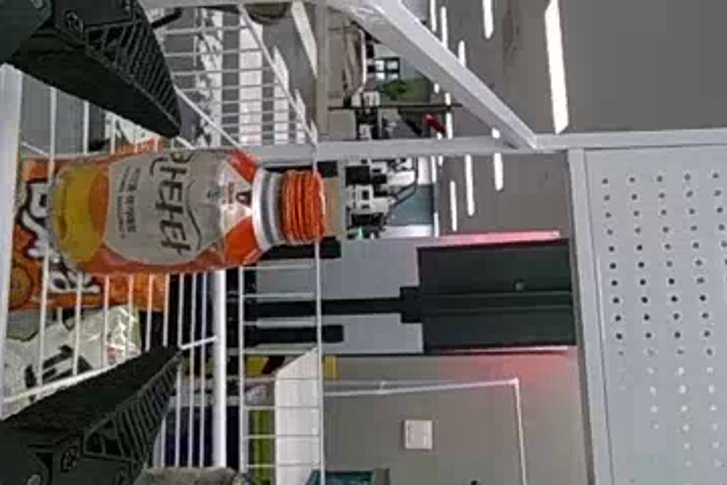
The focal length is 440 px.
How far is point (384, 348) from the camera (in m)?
2.032
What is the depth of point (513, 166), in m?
5.166
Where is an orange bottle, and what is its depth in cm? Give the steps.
Position in the image: (176, 211)
Opposite edges: (51, 214), (323, 208)
Apparent size = √((323 - 51)² + (214 - 208)²) = 272 px
True size ≈ 12.7 cm
Depth = focal length × true size / apparent size = 440 × 12.7 / 272 = 20.5 cm
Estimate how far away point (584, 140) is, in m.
0.410
